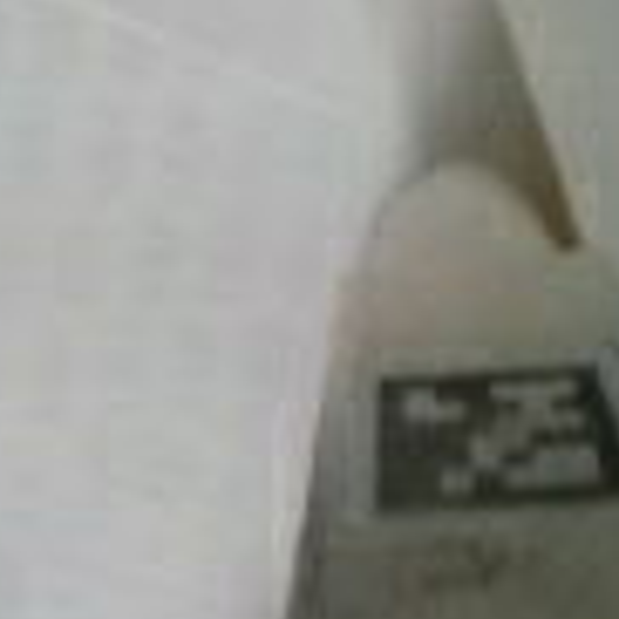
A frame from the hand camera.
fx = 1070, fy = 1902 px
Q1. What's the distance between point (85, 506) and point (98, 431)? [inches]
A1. 0.3

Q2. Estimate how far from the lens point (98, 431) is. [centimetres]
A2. 15.5

